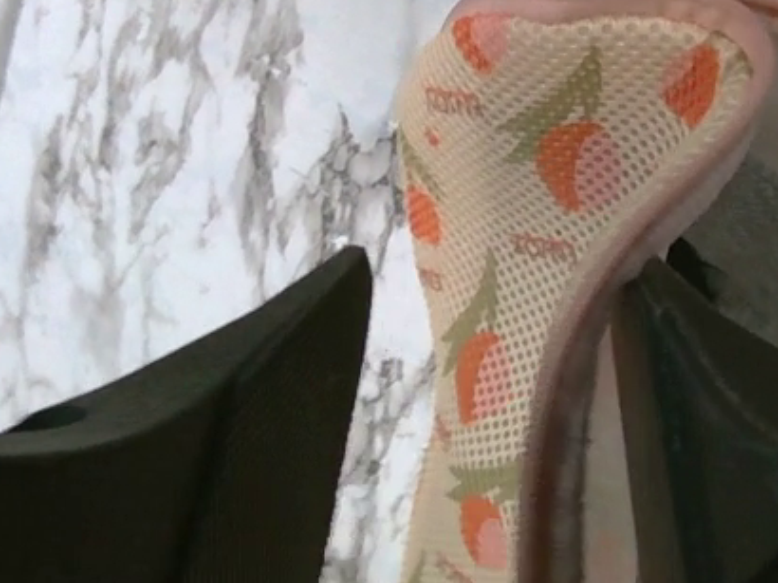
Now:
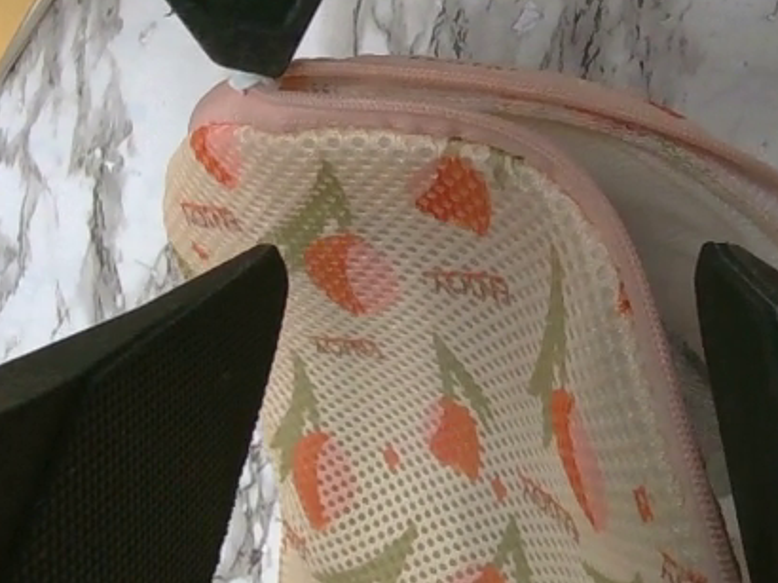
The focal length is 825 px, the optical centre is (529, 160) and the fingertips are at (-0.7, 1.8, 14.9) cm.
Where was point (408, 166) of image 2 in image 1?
[671, 52]
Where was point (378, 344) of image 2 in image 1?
[576, 248]
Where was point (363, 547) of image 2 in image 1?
[497, 452]
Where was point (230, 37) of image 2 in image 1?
out of view
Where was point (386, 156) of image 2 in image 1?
[654, 41]
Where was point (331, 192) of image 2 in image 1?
[588, 79]
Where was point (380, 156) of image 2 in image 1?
[648, 41]
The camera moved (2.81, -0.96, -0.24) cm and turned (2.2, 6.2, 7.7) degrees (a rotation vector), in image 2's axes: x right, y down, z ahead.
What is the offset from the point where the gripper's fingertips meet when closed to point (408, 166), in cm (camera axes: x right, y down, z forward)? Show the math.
Match in image 1: (671, 52)
Lens distortion: small
Corrected for the turn = (671, 52) rotated by (-2.2, -6.2, -7.7) degrees = (567, 73)
Disparity in x = 567 − 408 = 159 px
Pixels from centre = 567 − 529 = 38 px
Depth = (focal length × move right − pixels from centre × move ahead) / disparity = (825 × 2.81 − 38 × (-0.24)) / 159 = (2318.25 − (-9.12)) / 159 = 2327.37 / 159 = 14.6 cm
Right of the camera = (x − centre x) × depth / focal length = (408 − 529) × 14.6 / 825 = -2.1 cm
Down from the camera = (y − centre y) × depth / focal length = (166 − 160) × 14.6 / 825 = 0.1 cm
From the fingertips = (right, down, depth) − fingertips = (-2.1, 0.1, 14.6) − (-0.7, 1.8, 14.9) = (-1.4, -1.7, -0.3) cm
Between the fingers? maybe
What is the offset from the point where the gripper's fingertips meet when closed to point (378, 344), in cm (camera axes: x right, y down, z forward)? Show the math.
Match in image 1: (576, 248)
Lens distortion: small
Corrected for the turn = (576, 248) rotated by (-2.2, -6.2, -7.7) degrees = (500, 279)
Disparity in x = 500 − 378 = 122 px
Pixels from centre = 500 − 529 = -29 px
Depth = (focal length × move right − pixels from centre × move ahead) / disparity = (825 × 2.81 − (-29) × (-0.24)) / 122 = (2318.25 − 6.96) / 122 = 2311.29 / 122 = 18.9 cm
Right of the camera = (x − centre x) × depth / focal length = (378 − 529) × 18.9 / 825 = -3.5 cm
Down from the camera = (y − centre y) × depth / focal length = (344 − 160) × 18.9 / 825 = 4.2 cm
From the fingertips = (right, down, depth) − fingertips = (-3.5, 4.2, 18.9) − (-0.7, 1.8, 14.9) = (-2.8, 2.4, 4.0) cm
Between the fingers? no
